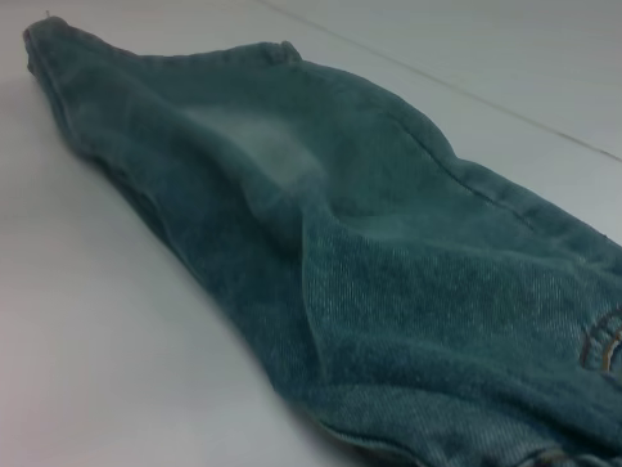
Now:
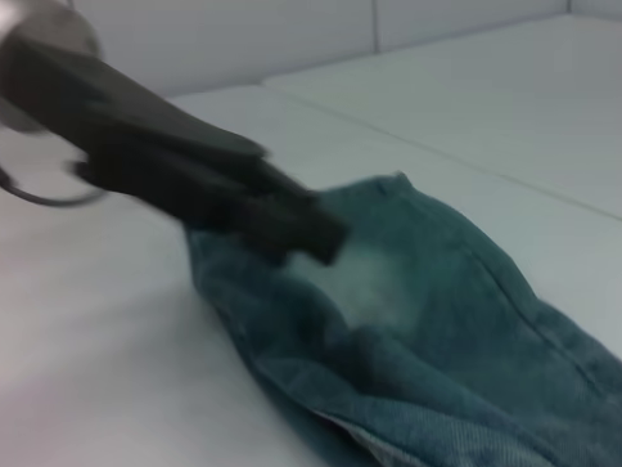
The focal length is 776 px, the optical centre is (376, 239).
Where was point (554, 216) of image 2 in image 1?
[486, 126]
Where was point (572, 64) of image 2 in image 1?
out of view
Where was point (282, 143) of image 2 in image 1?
[190, 21]
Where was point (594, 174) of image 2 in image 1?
[533, 90]
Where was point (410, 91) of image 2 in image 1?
out of view
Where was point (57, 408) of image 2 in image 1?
out of view
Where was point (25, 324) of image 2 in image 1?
out of view
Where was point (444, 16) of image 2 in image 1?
out of view
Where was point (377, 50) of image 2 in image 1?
out of view
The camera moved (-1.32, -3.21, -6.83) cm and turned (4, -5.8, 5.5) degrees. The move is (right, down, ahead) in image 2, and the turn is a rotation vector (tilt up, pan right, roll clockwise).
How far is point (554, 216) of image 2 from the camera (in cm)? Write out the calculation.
In image 1: (486, 126)
Lens distortion: small
Corrected for the turn = (486, 126) rotated by (-4, 5.8, -5.5) degrees = (557, 165)
Disparity in y = 165 - 216 = -51 px
Pixels from centre = 165 - 239 = -74 px
Depth = (focal length · move down - pixels from centre · move ahead) / disparity = (776 · (-3.21) - (-74) · (-6.83)) / (-51) = (-2490.96 - 505.42) / (-51) = -2996.38 / (-51) = 58.8 cm
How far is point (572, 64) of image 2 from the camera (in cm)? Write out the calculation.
In image 1: out of view, so can't triangulate
Depth ≈ 101.6 cm
